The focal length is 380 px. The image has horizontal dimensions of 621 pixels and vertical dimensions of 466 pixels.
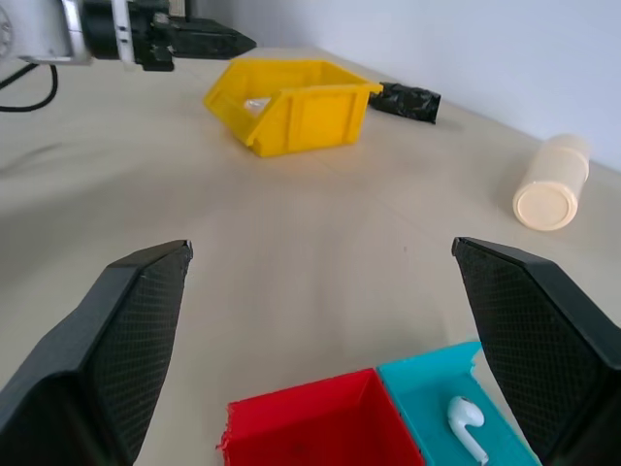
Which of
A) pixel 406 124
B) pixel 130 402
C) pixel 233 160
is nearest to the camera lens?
pixel 130 402

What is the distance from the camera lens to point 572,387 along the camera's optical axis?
0.061m

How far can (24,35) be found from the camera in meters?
0.260

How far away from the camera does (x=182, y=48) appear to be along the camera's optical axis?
313 millimetres

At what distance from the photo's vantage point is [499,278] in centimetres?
8.1

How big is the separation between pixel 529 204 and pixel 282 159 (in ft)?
0.932

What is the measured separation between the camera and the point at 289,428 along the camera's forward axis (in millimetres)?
199

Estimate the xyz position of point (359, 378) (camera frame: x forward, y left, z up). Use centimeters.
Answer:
(20.0, -2.9, -7.7)

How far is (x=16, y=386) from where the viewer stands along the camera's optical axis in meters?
0.053

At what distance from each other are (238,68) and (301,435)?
450 millimetres

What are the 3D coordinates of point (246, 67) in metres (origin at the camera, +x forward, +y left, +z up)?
(0.509, 0.076, 0.219)

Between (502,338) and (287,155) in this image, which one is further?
(287,155)

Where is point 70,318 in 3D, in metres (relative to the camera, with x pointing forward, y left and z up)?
(0.062, 0.038, -0.014)

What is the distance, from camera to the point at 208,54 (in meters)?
0.325

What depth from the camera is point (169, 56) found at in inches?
12.31

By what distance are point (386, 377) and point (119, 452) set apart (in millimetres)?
172

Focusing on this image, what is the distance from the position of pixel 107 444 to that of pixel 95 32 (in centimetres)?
31.3

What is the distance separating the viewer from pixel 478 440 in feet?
0.686

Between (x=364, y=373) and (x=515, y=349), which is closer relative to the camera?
(x=515, y=349)

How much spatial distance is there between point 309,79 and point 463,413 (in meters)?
0.502

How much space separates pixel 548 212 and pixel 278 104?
314 millimetres

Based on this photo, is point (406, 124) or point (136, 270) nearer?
point (136, 270)

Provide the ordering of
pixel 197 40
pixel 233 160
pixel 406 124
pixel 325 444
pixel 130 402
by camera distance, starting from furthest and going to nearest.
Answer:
pixel 406 124
pixel 233 160
pixel 197 40
pixel 325 444
pixel 130 402
